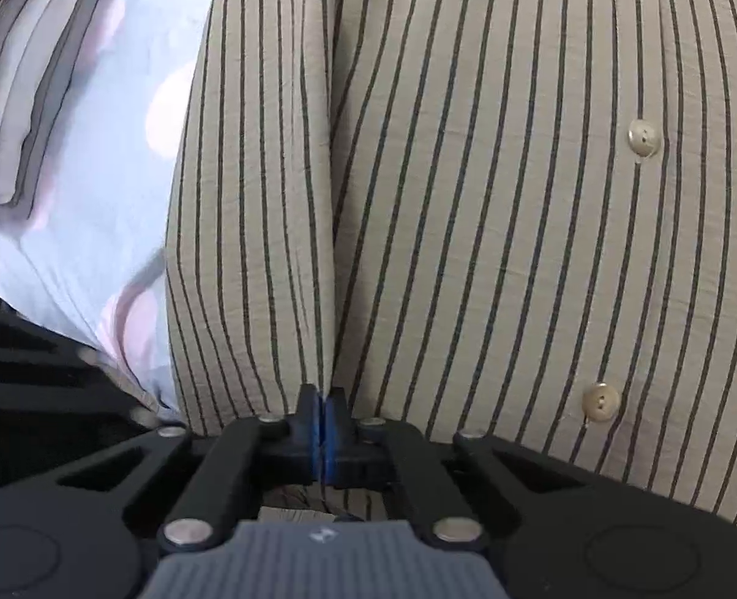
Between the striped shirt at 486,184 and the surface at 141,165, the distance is 21.0 cm.
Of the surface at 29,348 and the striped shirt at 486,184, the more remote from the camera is the striped shirt at 486,184.
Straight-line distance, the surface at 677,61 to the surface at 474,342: 13.2 cm.
